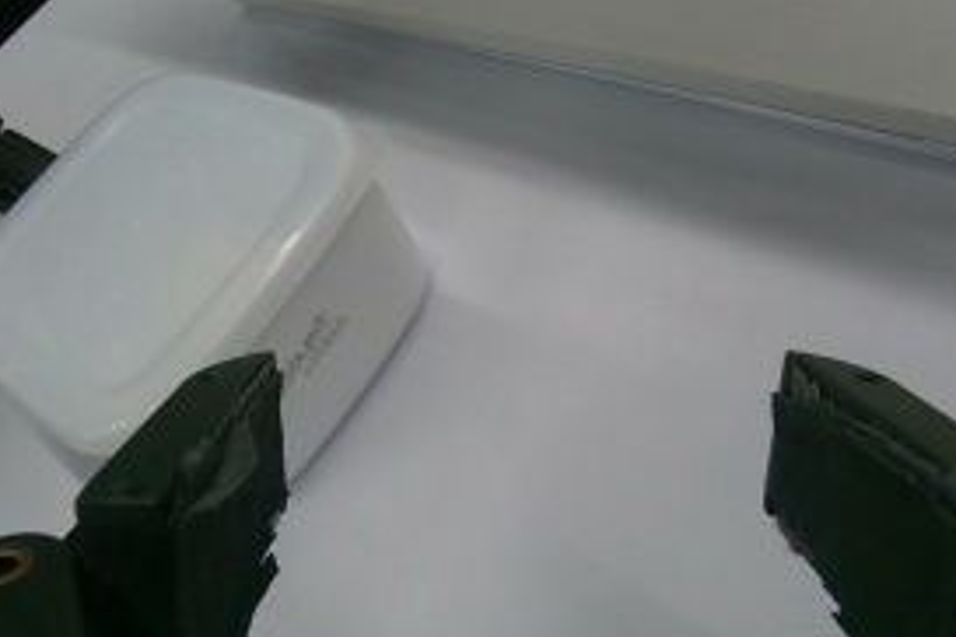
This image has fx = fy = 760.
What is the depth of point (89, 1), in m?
0.471
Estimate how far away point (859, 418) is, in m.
0.082
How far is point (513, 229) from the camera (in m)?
0.252
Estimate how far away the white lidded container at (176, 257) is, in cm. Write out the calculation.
True span ≈ 11.0 cm
Edge pixels: (59, 443), (357, 127)
Apparent span = √((357 - 59)² + (443 - 127)²) = 434 px
Depth = focal length × true span / apparent span = 760 × 11.0 / 434 = 19.3 cm
